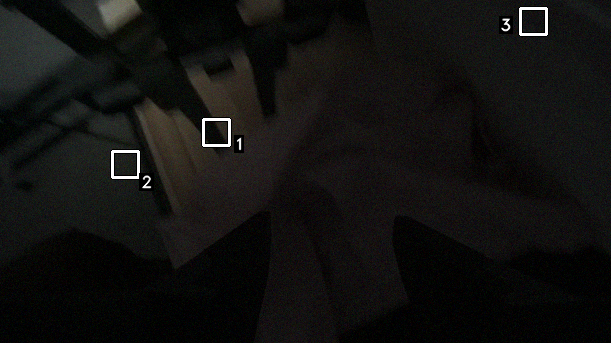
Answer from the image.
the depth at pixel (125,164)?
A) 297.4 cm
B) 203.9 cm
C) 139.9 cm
C) 139.9 cm
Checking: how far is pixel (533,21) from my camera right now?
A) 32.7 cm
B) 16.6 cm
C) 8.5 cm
B) 16.6 cm
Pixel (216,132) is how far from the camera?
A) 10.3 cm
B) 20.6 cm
B) 20.6 cm
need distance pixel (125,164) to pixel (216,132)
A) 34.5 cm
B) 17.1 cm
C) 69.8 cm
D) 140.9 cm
D) 140.9 cm
